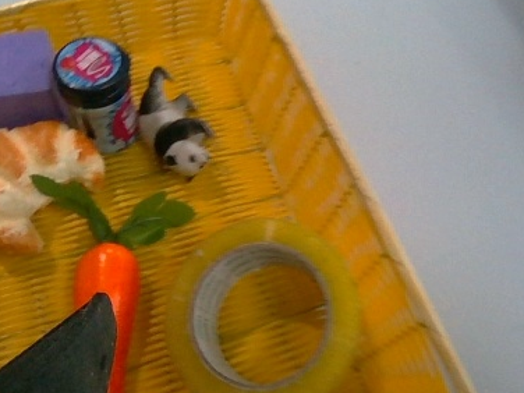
1. Please tell me if, in the camera image, the end effector must shift up or down to be aimed at the tape at (342, 326).
down
2. Align with the tape at (342, 326): left or right?
right
3. Robot self-check: advance 9 centimeters in gripper direction; still short of the tape at (342, 326)? Write 1 for yes and 0 for no.
1
